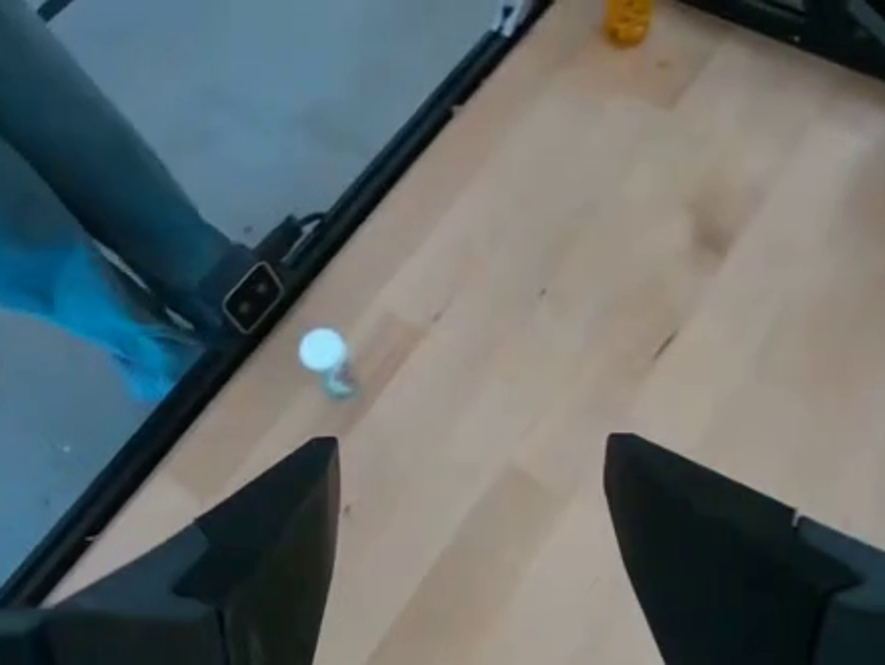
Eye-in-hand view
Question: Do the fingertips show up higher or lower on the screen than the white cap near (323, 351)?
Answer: Lower.

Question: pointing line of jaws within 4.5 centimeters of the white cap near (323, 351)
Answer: No.

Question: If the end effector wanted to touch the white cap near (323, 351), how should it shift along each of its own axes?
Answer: 7.0 centimeters to the left, 7.9 centimeters down, 26.9 centimeters forward.

